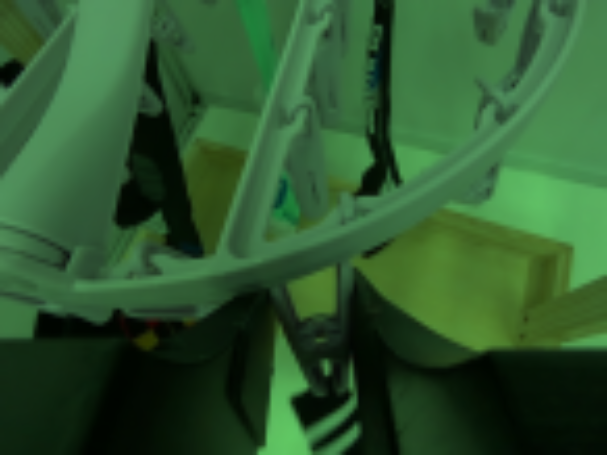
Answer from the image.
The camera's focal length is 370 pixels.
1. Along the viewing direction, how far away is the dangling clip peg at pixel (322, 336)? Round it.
0.12 m.
